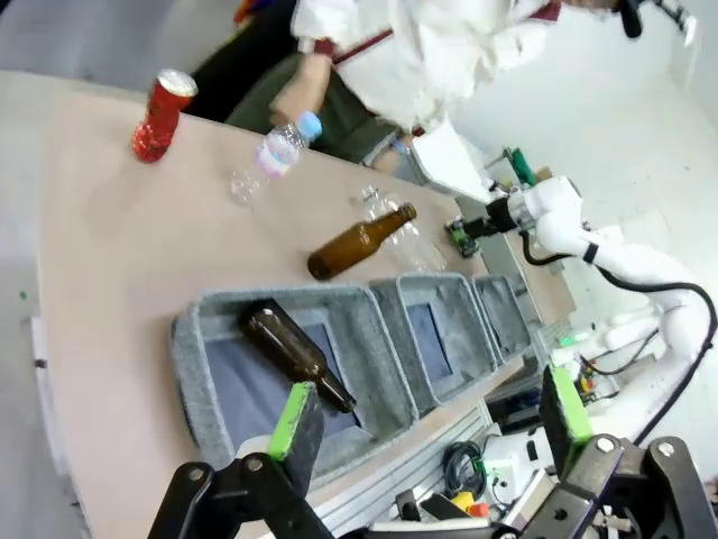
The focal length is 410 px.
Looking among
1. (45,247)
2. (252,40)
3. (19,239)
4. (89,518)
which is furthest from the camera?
(252,40)

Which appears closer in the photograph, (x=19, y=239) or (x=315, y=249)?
(x=315, y=249)

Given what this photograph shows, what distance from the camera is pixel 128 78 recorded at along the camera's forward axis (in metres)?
1.548

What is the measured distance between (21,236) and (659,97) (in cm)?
421.3

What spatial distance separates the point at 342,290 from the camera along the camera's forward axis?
0.552 m

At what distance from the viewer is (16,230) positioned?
3.161ft

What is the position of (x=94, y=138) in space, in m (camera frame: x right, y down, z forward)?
(-0.343, -0.178, 0.429)

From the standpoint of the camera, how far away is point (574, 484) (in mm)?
74

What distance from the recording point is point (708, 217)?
2344mm

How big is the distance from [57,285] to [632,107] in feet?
12.692

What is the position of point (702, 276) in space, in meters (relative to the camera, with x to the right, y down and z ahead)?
(2.707, 0.009, 2.378)

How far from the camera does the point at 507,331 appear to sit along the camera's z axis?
42.95 inches

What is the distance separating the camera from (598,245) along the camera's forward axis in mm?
811

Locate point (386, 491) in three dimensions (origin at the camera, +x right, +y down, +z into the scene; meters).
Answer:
(0.055, 0.428, 0.731)

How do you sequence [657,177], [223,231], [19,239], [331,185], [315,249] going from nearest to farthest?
1. [223,231]
2. [315,249]
3. [331,185]
4. [19,239]
5. [657,177]

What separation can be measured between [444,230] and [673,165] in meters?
2.843

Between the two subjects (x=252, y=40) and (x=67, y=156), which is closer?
(x=67, y=156)

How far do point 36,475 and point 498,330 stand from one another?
4.526 feet

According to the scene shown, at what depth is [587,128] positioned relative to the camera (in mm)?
3028

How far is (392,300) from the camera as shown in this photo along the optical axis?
2.030 ft

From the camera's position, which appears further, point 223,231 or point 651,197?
point 651,197

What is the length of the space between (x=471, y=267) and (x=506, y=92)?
6.788 ft

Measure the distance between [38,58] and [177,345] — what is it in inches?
69.33
